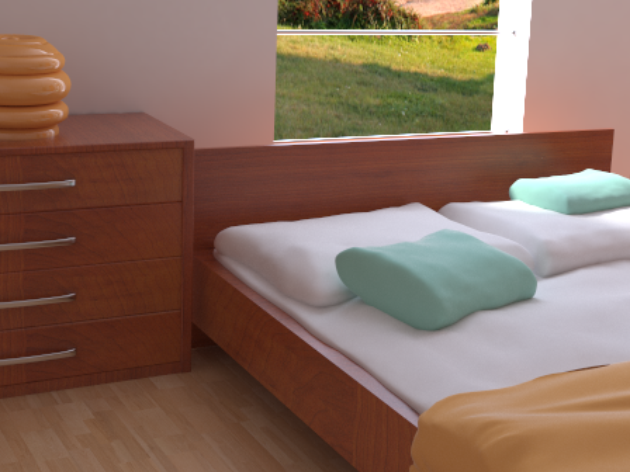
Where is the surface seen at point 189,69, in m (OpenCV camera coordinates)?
(-0.35, -0.47, 3.57)

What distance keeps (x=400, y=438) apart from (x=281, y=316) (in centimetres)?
61

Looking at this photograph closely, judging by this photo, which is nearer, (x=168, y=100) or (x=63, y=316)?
(x=63, y=316)

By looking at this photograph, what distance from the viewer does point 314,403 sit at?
2753 millimetres

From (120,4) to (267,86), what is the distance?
493 mm

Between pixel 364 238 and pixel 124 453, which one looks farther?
pixel 364 238

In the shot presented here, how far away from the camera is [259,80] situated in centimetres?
367

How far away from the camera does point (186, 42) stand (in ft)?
11.6

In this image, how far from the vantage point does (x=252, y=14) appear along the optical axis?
360 centimetres

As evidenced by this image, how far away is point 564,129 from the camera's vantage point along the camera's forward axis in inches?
164

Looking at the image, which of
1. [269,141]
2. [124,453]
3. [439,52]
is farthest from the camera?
[439,52]

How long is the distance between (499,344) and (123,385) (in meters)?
1.05

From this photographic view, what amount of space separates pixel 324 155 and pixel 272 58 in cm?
35

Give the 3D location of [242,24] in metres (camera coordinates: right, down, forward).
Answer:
(-0.21, -0.61, 3.60)

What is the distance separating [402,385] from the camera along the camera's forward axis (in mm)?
2486

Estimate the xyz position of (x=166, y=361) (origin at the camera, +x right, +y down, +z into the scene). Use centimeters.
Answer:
(-38, 32, 332)

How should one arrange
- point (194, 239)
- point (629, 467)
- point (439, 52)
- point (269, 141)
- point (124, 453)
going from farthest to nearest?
point (439, 52) > point (269, 141) > point (194, 239) > point (124, 453) > point (629, 467)

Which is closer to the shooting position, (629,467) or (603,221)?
(629,467)

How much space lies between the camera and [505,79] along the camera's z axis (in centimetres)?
417

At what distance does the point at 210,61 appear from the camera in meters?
3.59

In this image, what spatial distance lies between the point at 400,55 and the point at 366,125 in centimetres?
39

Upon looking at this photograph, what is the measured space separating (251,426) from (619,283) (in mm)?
1002

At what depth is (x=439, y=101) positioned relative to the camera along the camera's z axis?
246 inches
